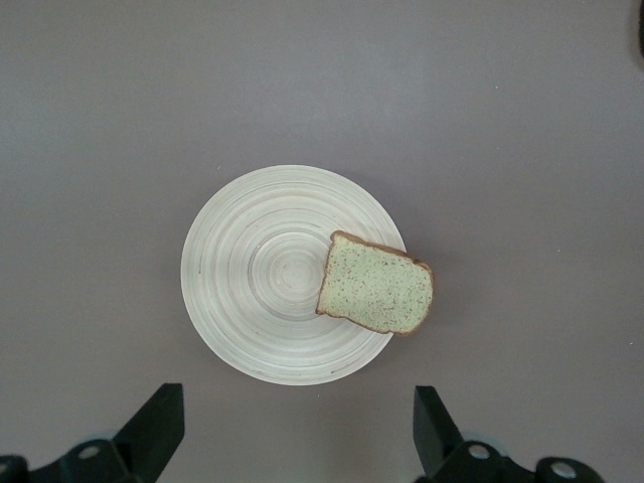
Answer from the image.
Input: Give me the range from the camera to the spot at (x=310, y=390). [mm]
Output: around 575 millimetres
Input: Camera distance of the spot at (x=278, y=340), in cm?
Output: around 54.8 centimetres
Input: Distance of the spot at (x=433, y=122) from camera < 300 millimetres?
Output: no
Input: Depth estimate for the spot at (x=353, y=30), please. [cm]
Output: around 47.9 centimetres
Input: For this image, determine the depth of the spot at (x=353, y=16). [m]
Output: around 0.476 metres
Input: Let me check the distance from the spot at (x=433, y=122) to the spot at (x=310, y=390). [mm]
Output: around 413 millimetres
